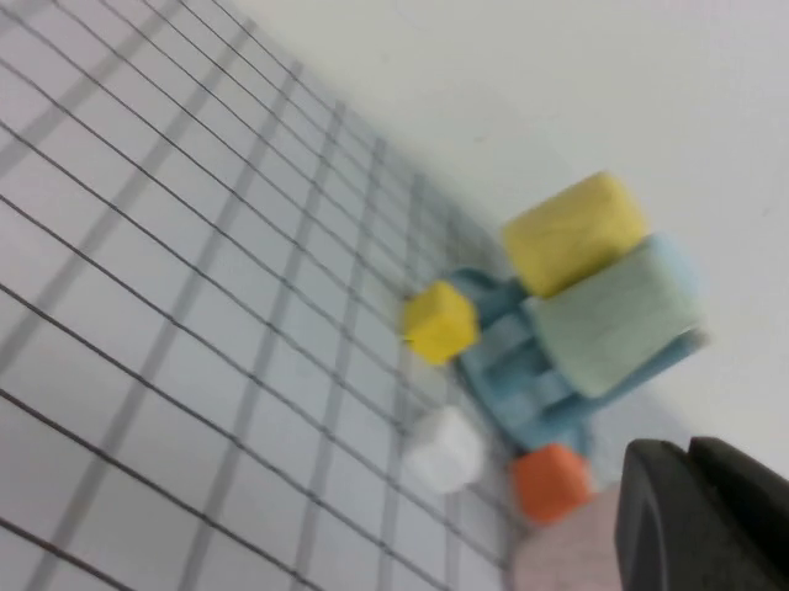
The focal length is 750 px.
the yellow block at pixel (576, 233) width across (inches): 2.4
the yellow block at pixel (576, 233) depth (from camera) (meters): 0.503
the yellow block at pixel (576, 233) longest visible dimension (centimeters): 8.9
